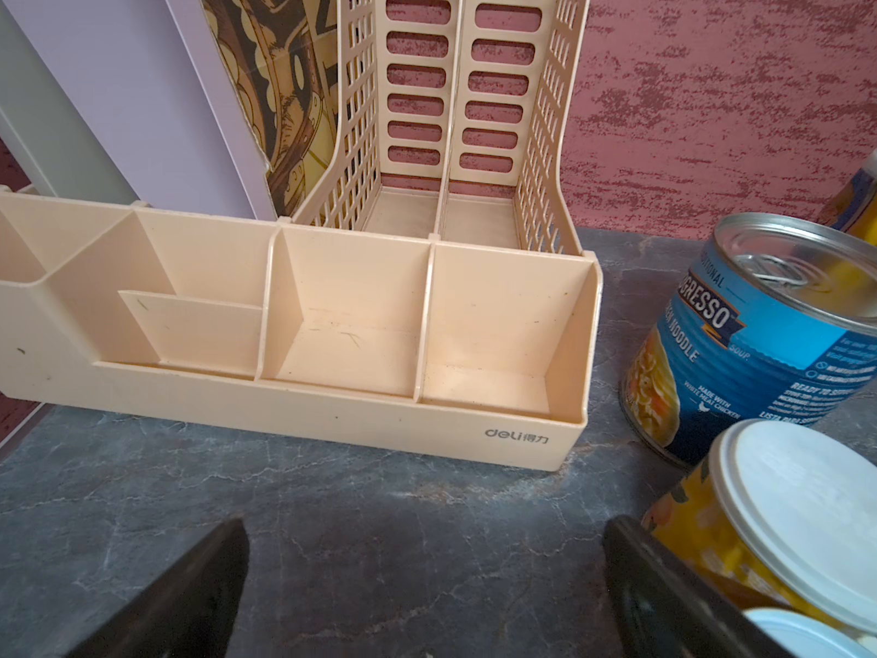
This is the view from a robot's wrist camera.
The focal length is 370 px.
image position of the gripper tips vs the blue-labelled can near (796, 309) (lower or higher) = lower
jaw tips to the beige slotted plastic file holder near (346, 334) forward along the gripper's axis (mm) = 137
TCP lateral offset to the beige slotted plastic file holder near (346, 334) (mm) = 48 left
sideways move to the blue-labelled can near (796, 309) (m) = 0.147 right
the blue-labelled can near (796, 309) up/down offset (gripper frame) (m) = 0.028 up
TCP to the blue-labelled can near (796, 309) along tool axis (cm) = 7.1
